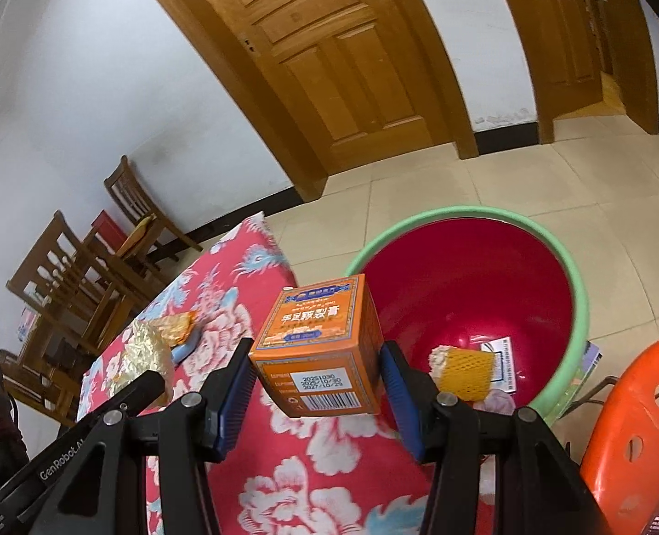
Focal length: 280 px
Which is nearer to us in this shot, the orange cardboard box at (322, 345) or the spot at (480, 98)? orange cardboard box at (322, 345)
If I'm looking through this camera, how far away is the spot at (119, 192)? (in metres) 1.632
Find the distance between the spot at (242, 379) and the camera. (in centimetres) 9.0
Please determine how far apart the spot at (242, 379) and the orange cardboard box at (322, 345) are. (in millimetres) 31
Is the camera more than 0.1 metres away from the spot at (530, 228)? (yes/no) Yes
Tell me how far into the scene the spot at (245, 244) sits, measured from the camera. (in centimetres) 41.9
